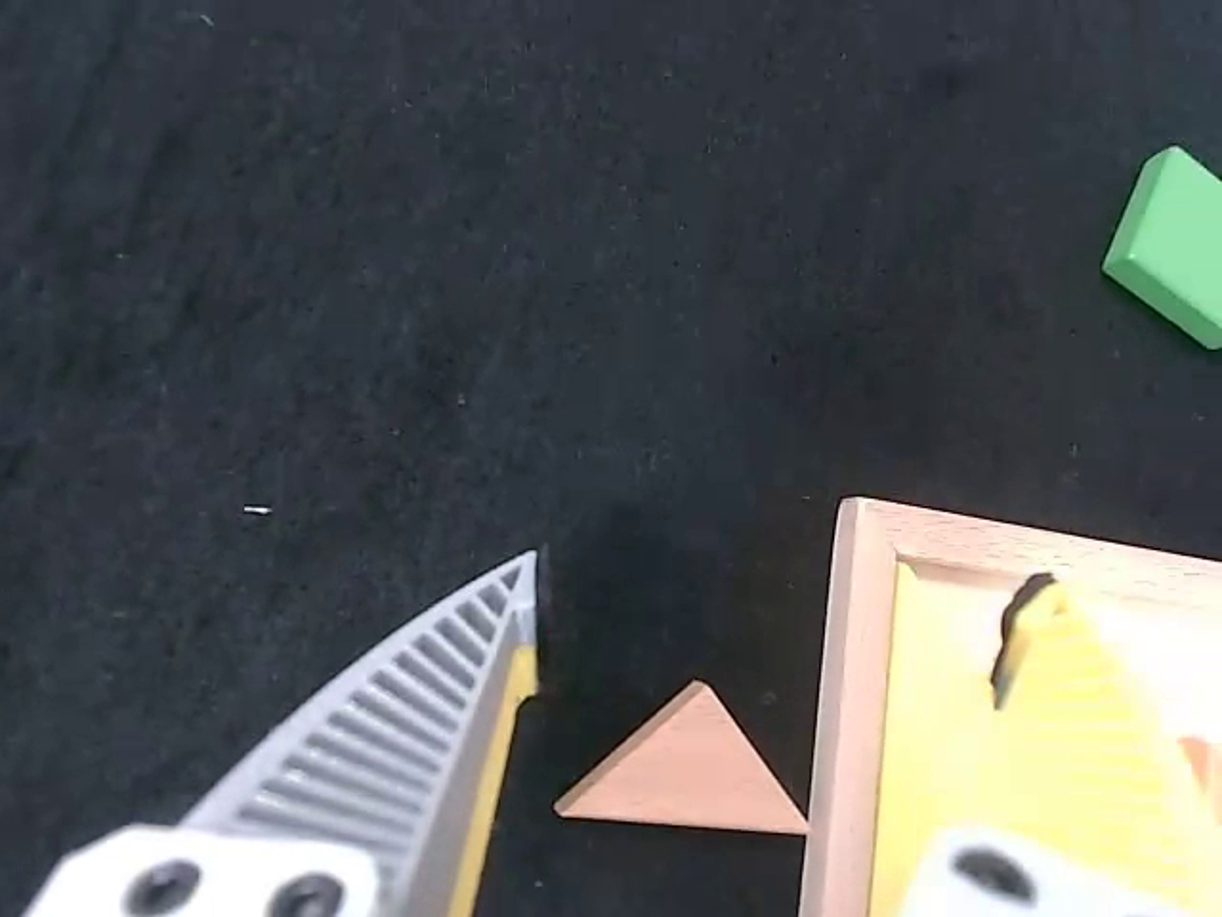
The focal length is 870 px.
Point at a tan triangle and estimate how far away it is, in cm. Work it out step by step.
Position in the image: (686, 774)
Edge pixels: (680, 827), (691, 682)
Span in pixels = √((691 − 680)² + (827 − 682)²) = 145 px
Actual span ≈ 2.6 cm
Distance = focal length × actual span ÷ span in pixels = 870 × 2.6 ÷ 145 = 15.6 cm
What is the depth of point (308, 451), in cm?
15.6
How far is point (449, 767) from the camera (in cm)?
9.0
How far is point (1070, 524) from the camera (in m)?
0.191
